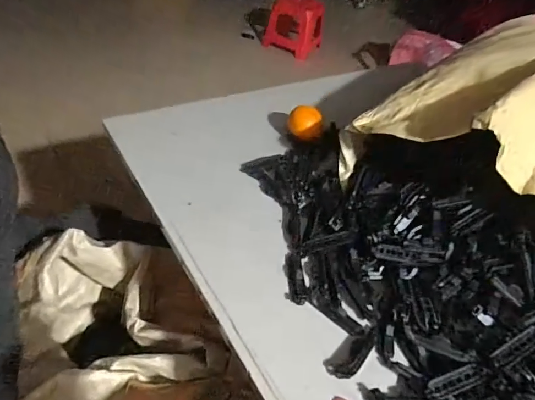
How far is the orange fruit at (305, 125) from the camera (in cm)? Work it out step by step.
Endpoints: (287, 122), (323, 122)
Physical size ≈ 6.1 cm
Size in the image = 323 - 287 = 36 px
Focal length ≈ 400 px
Distance from the camera = focal length × physical size / size in the image = 400 × 6.1 / 36 = 67.8 cm
